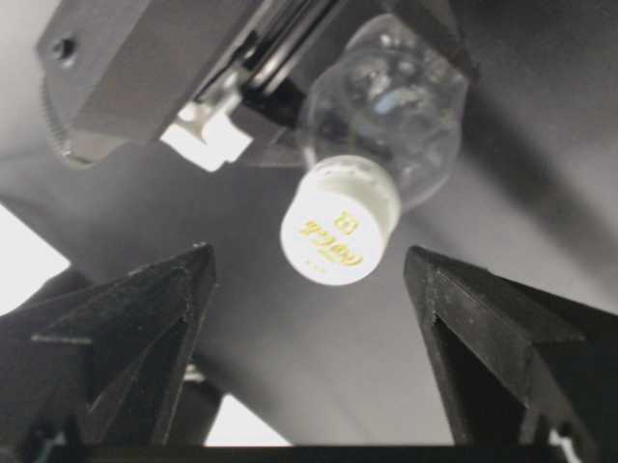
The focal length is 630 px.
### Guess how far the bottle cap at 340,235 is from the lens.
about 18.5 cm

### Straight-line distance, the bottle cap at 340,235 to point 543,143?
about 20.7 cm

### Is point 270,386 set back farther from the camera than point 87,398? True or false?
true

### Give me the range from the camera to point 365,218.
about 18.0 cm

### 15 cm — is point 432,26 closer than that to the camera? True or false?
false

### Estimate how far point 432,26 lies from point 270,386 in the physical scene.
about 33.0 cm

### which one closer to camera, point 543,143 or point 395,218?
point 395,218

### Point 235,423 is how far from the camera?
about 54.0 cm

